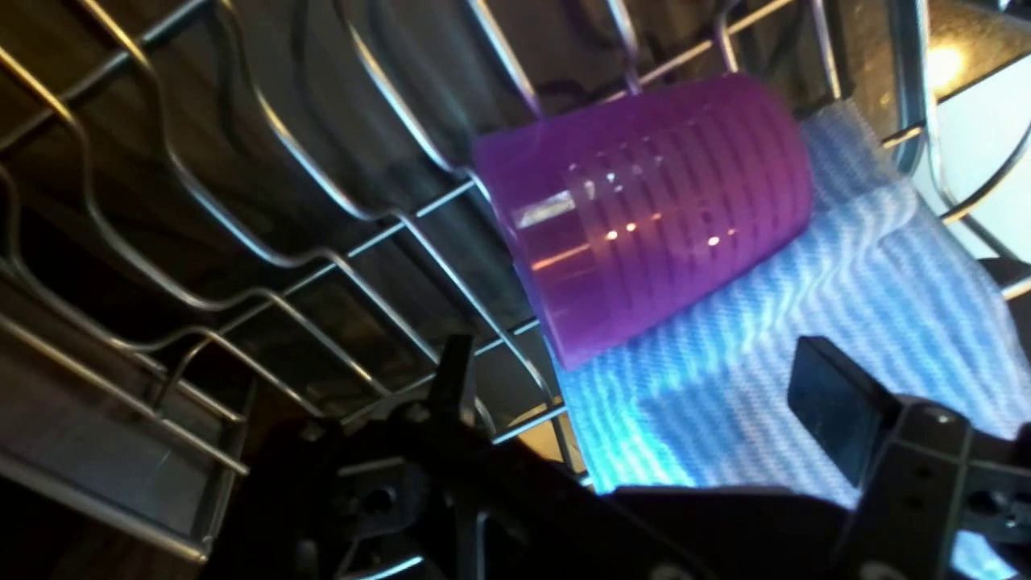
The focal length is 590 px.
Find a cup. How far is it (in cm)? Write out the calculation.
Location: (653, 209)
Endpoints: (617, 100), (700, 299)
Size in pixels = √((700 - 617)² + (299 - 100)²) = 216 px
Physical size ≈ 6.2 cm
Depth = focal length · physical size / size in pixels = 590 · 6.2 / 216 = 16.9 cm
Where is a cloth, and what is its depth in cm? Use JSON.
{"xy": [725, 419], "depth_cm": 18.3}
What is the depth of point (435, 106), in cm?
20.7
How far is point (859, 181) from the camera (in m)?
0.20
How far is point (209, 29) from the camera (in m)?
0.18
